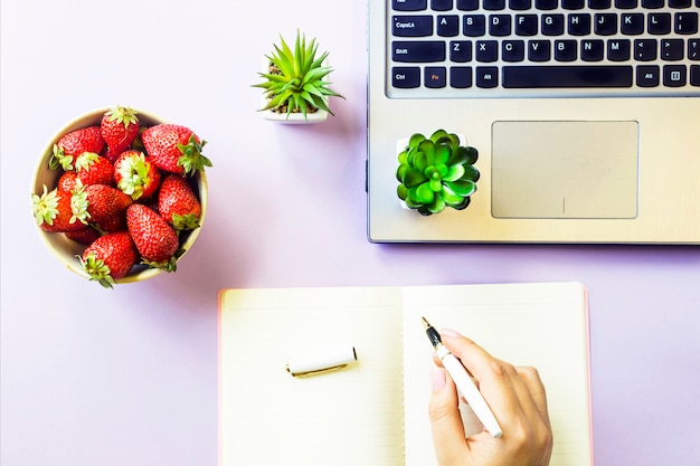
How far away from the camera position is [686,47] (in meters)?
0.54

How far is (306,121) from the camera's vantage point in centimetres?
57

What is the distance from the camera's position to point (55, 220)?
0.49 m

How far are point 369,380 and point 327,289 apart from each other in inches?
4.2

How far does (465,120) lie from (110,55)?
384mm

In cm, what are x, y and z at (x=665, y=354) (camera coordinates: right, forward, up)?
(35, 62, -13)

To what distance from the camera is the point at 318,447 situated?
60cm

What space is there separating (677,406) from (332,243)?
0.42 metres

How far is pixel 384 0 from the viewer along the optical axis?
0.54 metres

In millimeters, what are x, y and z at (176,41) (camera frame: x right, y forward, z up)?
(-187, 608, 205)

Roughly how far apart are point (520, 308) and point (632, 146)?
20 cm

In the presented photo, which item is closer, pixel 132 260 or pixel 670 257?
pixel 132 260

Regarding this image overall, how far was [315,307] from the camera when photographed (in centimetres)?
61

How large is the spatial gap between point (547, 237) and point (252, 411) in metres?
0.36

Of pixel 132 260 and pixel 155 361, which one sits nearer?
pixel 132 260

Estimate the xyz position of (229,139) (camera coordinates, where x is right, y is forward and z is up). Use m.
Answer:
(-0.13, 0.61, 0.10)

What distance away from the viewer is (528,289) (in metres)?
0.61

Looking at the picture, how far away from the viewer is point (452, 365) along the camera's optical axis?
53 cm

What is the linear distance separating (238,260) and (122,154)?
169mm

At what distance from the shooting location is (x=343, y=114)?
61 cm
